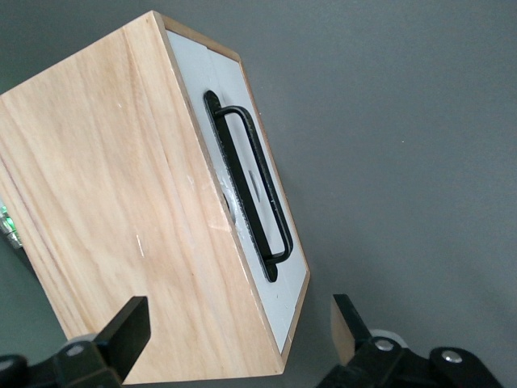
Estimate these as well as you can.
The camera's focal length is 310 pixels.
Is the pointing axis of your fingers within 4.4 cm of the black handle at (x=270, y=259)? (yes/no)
yes
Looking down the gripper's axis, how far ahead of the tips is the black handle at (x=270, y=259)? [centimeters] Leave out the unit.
16.3
